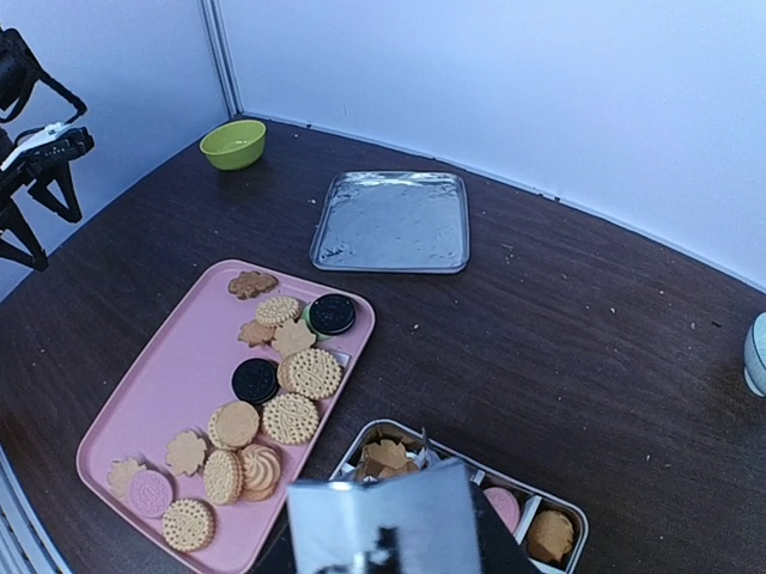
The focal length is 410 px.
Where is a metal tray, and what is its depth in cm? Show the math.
Location: (395, 221)
Edges: (320, 223), (467, 223)
Apparent size = 467 - 320 = 147 px
Real size ≈ 18.8 cm
Depth = focal length · real size / apparent size = 410 · 18.8 / 147 = 52.4 cm
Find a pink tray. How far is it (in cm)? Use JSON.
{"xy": [176, 382], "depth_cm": 36.8}
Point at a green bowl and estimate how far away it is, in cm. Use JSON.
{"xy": [243, 152], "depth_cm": 58.4}
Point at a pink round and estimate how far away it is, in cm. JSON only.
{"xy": [150, 490], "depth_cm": 27.9}
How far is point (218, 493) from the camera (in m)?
0.277
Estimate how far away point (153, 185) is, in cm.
61.8
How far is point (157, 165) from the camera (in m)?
0.706
